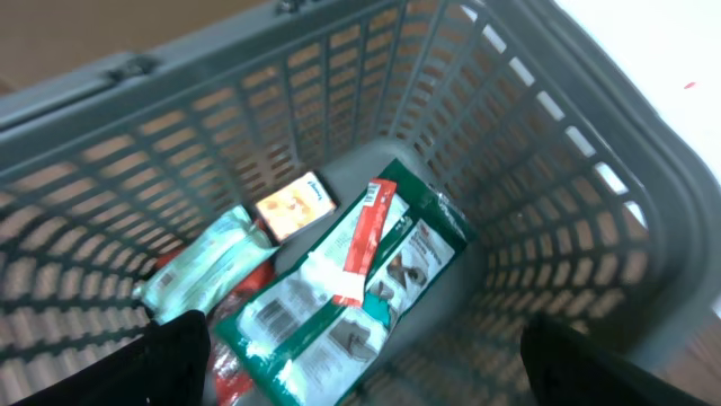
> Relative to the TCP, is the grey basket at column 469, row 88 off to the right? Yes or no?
yes
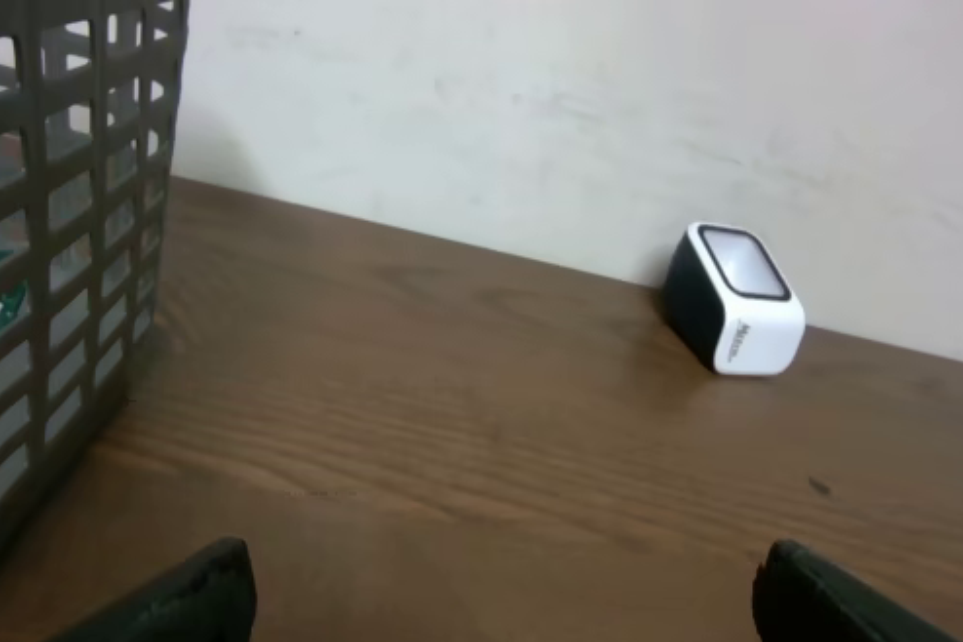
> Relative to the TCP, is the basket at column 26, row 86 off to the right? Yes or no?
no
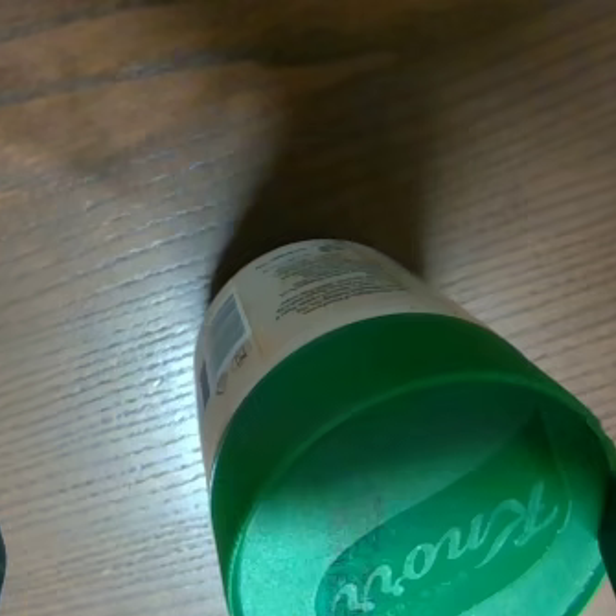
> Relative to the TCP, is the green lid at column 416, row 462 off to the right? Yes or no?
yes
